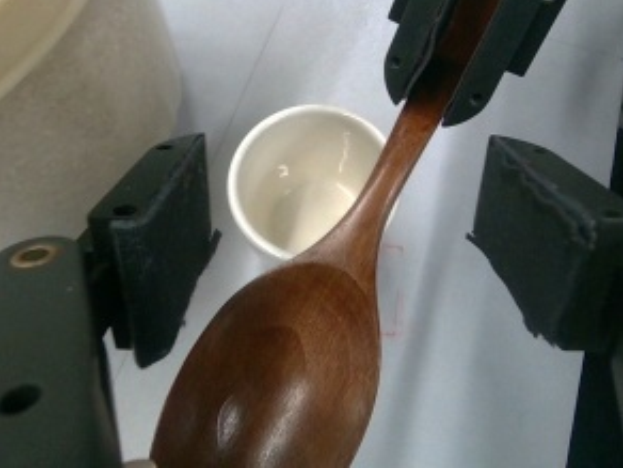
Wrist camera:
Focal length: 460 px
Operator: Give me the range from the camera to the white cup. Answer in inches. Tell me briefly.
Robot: Approximately 8.7 inches.
